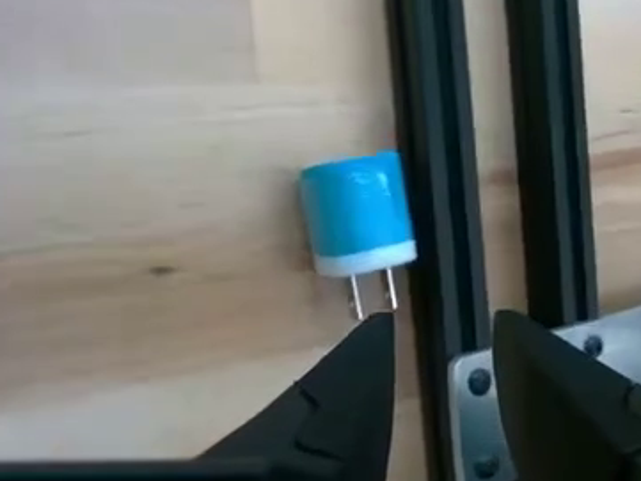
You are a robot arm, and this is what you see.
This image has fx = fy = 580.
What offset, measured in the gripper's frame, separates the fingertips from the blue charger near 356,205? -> left: 1.0 in, up: 0.2 in and forward: 3.1 in
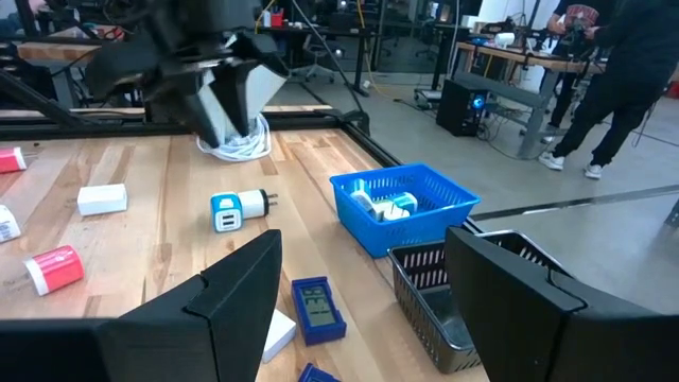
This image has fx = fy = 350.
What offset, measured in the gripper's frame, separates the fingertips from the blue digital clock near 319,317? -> left: 1.1 in, down: 6.0 in and forward: 5.7 in
